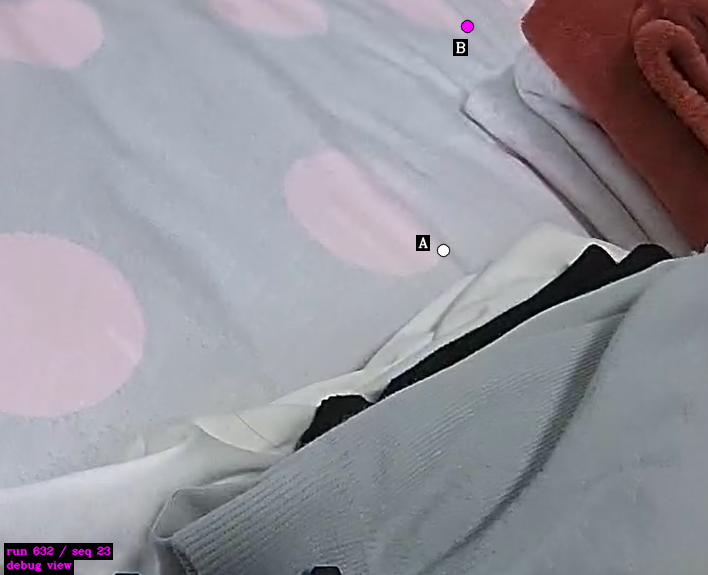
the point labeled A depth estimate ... 0.296 meters
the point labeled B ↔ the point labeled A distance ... 0.277 meters
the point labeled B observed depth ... 0.490 meters
